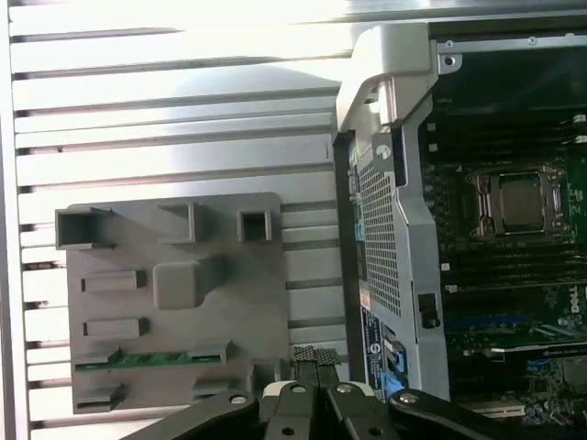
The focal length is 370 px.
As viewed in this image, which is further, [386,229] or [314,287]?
[314,287]

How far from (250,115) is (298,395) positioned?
321 millimetres

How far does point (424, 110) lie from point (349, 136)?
113 millimetres

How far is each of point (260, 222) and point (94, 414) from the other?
0.26 m

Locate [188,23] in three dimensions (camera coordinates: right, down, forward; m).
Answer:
(-0.109, -0.214, 0.380)

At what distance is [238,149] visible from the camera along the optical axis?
376 mm

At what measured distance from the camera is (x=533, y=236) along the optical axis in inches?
14.10

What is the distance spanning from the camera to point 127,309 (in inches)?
14.17

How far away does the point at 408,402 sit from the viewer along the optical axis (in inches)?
3.91

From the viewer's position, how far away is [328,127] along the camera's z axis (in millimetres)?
379

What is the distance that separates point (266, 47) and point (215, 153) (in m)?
0.12

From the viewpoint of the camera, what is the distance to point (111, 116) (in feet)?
1.23

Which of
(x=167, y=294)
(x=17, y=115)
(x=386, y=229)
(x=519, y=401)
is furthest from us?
(x=17, y=115)

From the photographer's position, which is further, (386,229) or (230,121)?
(230,121)

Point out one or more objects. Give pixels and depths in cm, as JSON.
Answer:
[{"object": "slatted metal table", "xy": [175, 102], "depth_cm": 37.7}]

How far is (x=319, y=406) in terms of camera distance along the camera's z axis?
0.12 metres

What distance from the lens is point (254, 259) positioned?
36.6cm

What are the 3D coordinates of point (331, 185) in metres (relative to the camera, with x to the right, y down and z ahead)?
(0.041, -0.041, 0.377)
